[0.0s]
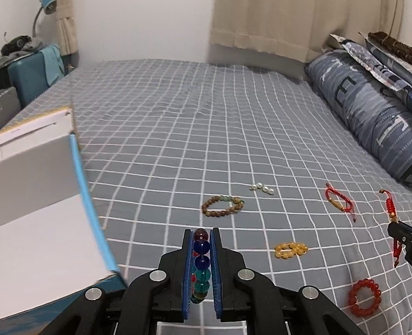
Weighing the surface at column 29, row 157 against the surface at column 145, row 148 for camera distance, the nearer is the surface at column 29, row 157.
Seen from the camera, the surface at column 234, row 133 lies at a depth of 22.8 in.
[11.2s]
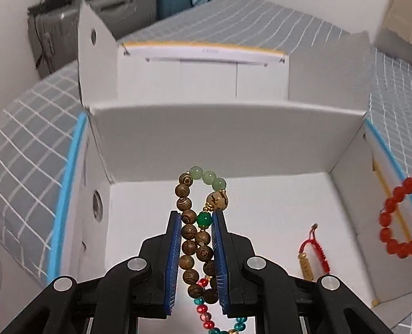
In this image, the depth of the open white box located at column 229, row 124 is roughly 9.7 in.
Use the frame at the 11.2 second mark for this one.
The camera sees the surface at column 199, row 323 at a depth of 8.0 in.
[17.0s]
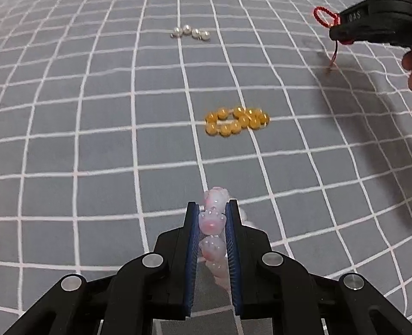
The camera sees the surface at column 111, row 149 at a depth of 8.0 in.
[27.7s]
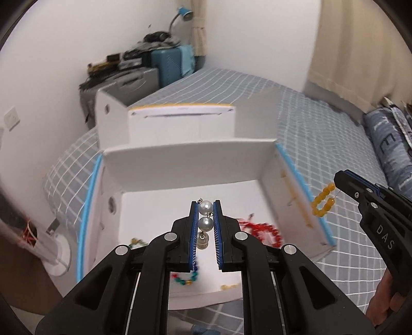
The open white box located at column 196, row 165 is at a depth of 11.8 in.
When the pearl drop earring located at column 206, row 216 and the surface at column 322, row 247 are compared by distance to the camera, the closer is the pearl drop earring located at column 206, row 216.
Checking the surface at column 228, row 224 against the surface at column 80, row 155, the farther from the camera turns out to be the surface at column 80, row 155.
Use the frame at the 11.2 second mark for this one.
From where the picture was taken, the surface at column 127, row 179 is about 11.5 in away.
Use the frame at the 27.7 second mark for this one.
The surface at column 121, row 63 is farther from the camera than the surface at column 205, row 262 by 16.8 in.
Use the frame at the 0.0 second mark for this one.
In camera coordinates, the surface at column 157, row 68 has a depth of 38.7 in.
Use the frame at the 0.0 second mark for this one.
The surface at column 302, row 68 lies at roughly 42.5 in from the camera.
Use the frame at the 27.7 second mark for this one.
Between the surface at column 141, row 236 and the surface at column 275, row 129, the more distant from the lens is the surface at column 275, row 129.
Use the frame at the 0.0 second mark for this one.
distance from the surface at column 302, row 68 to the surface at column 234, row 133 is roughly 34.8 in
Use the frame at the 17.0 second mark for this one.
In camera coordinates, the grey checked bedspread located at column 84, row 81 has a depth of 9.1 in.
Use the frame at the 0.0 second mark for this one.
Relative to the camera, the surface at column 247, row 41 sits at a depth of 36.4 in.
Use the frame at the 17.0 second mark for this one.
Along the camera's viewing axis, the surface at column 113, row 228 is 6.9 in out.
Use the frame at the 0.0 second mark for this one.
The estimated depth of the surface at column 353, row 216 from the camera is 13.6 in.
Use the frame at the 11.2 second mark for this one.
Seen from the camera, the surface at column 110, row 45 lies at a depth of 12.6 in.
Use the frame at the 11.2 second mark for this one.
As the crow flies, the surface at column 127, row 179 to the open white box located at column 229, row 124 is 5.6 in.
